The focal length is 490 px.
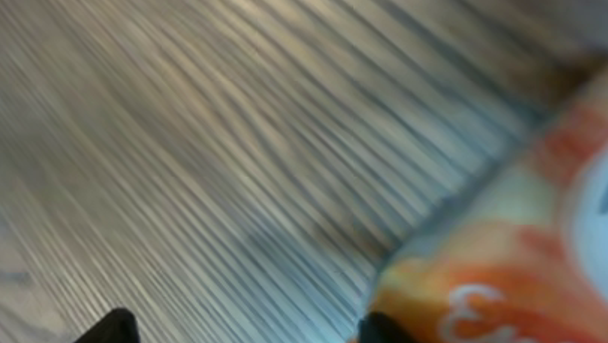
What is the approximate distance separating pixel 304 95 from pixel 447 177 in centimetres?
3.8

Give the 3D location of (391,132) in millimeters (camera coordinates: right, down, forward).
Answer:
(19, -9, 111)

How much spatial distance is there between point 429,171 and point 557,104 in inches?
1.08

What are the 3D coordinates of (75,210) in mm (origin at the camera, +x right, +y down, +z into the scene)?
(-79, 14, 161)

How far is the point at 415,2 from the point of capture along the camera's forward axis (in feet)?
0.349

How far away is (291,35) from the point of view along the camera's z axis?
0.120 meters

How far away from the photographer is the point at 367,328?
91mm

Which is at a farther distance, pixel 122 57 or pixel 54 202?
pixel 54 202

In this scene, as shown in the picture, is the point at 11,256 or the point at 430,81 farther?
the point at 11,256

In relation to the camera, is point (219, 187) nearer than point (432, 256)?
No

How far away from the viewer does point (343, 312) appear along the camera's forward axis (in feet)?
0.396

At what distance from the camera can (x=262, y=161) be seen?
127 mm

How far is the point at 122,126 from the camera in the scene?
0.148 meters

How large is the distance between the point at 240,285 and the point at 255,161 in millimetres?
35

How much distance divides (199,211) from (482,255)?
79 millimetres

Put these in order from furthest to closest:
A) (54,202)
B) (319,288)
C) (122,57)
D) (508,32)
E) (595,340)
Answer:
(54,202) → (122,57) → (319,288) → (508,32) → (595,340)

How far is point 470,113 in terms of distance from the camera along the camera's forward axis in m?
0.104

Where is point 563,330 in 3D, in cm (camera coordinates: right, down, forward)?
(3.8, 2.3, 7.7)

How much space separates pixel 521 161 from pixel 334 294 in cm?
5.4

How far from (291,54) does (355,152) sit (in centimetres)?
2.9

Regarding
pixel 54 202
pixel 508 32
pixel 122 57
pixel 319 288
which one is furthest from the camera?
pixel 54 202

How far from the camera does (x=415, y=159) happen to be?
0.110 m

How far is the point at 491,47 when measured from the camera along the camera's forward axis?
0.101 m
